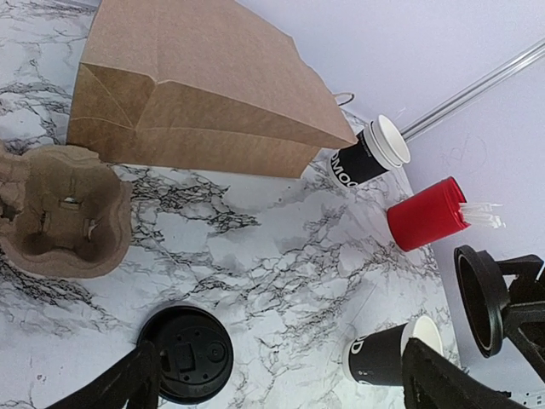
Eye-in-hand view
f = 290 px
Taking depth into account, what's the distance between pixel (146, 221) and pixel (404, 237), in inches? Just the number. 18.7
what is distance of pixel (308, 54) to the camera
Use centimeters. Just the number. 52.3
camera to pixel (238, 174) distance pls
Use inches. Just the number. 14.0
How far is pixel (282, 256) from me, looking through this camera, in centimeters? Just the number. 34.4
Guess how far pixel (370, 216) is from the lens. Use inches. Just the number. 20.6
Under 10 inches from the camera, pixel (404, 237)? No
